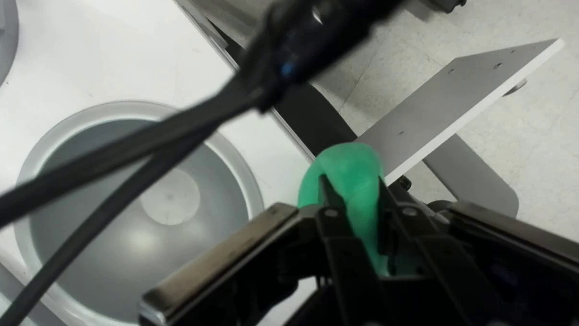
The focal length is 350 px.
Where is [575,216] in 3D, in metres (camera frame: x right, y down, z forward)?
(0.987, 0.185, 1.212)

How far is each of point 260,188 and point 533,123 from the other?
122.5cm

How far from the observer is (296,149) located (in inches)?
8.96

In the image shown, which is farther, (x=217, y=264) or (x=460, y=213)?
(x=460, y=213)

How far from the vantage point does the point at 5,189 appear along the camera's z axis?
23.1 cm

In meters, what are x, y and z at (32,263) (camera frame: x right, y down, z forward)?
(-0.169, 0.066, 0.233)

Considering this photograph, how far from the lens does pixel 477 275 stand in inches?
3.38

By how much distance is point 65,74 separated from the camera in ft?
0.698

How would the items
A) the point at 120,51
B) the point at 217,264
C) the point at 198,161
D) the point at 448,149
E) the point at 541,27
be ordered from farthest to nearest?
the point at 541,27 > the point at 448,149 > the point at 198,161 > the point at 120,51 > the point at 217,264

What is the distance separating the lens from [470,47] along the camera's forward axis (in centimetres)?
108.7

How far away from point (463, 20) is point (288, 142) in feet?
3.556

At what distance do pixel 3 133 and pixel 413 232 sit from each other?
0.808 ft

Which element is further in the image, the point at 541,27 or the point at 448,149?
the point at 541,27

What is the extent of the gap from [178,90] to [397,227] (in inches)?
6.19

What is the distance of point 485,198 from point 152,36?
44.7cm

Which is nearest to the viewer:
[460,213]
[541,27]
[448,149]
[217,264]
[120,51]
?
[217,264]

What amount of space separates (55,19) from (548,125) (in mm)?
1355

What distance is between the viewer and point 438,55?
42.87 inches

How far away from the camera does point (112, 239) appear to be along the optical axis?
0.825 feet

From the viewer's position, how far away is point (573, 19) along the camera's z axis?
3.535ft

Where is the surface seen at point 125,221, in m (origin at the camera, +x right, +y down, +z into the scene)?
(-0.117, 0.042, 0.252)

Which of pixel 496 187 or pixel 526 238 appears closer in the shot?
pixel 526 238

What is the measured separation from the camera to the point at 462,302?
7.8cm
